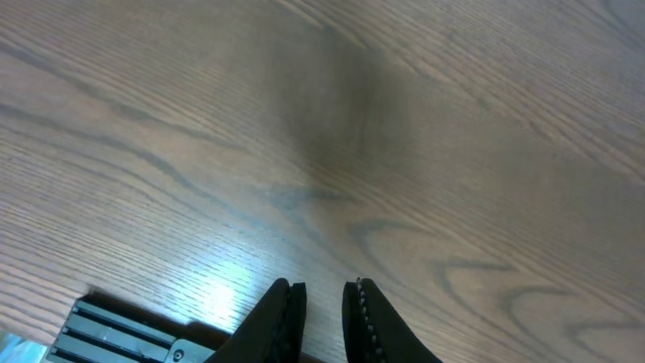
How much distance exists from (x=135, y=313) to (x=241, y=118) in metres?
0.239

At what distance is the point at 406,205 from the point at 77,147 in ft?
1.237

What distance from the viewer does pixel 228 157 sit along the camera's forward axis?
1.227 ft

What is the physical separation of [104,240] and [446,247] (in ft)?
1.273

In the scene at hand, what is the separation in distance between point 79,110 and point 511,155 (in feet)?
1.710

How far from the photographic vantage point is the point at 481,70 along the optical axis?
43.4cm

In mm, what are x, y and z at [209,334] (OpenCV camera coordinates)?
(-125, 164, 350)

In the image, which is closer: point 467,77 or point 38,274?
point 38,274

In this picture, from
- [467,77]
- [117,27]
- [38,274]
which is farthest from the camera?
[467,77]

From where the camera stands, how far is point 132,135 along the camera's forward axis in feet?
1.188

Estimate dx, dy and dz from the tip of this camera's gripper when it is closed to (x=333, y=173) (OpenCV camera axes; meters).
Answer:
(0.011, -0.043, 0.294)

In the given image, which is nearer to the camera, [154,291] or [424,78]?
[154,291]

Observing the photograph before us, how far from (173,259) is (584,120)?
55.7 centimetres

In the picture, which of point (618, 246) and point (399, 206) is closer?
point (399, 206)

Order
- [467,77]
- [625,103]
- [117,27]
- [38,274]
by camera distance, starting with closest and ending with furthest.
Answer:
[38,274] < [117,27] < [467,77] < [625,103]

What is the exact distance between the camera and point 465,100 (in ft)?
1.396

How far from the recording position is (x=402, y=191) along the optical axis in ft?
1.308

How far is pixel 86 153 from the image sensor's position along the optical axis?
1.159 ft

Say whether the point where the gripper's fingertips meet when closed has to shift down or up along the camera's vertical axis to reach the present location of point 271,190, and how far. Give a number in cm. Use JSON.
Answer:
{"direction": "up", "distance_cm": 2.4}

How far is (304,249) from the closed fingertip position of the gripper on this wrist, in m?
0.283

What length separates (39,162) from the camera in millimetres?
346

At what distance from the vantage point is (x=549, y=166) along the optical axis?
432mm

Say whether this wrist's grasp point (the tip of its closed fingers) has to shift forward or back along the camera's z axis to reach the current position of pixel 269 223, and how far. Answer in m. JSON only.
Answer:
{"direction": "forward", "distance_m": 0.277}

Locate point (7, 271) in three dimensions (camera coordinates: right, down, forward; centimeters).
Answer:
(-32.4, 9.2, 33.1)

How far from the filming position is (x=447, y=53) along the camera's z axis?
16.92 inches

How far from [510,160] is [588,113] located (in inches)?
5.65

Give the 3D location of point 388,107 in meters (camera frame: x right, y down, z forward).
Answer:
(0.079, -0.093, 0.409)
